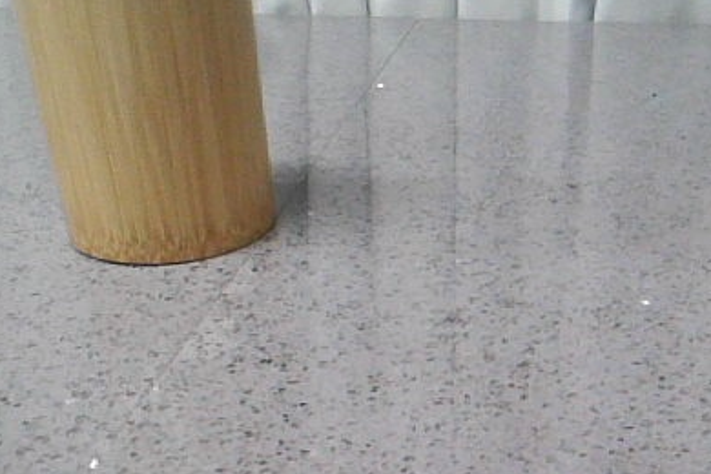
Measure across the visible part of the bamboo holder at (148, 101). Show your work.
Physical size ≈ 7.6 cm
Edge pixels: (41, 114), (260, 87)
Size in the image = √((260 - 41)² + (114 - 87)²) = 221 px
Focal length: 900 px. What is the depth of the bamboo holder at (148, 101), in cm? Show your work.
Depth = focal length × physical size / size in the image = 900 × 7.6 / 221 = 31.0 cm
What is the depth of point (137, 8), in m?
0.290
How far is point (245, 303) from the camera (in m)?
0.310
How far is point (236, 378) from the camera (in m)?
0.270
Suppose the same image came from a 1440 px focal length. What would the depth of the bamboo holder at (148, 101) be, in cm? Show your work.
Depth = focal length × physical size / size in the image = 1440 × 7.6 / 221 = 49.5 cm
